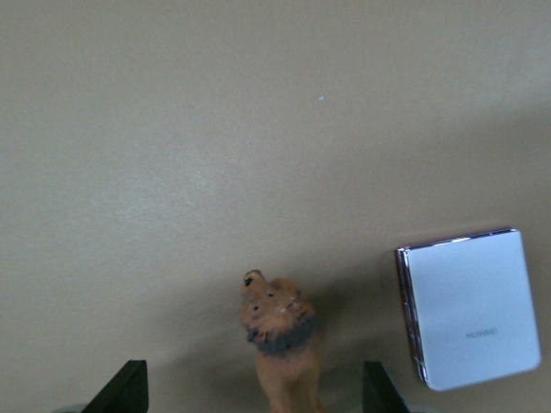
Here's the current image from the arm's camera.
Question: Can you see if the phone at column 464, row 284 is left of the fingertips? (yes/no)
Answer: No.

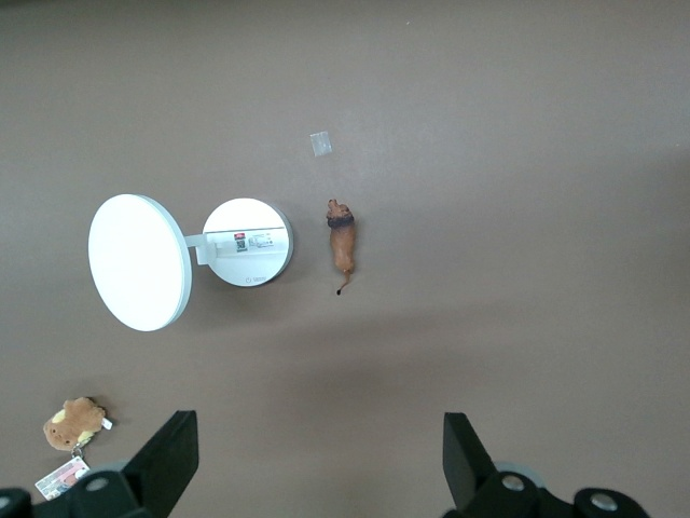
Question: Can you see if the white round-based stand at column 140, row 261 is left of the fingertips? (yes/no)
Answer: Yes.

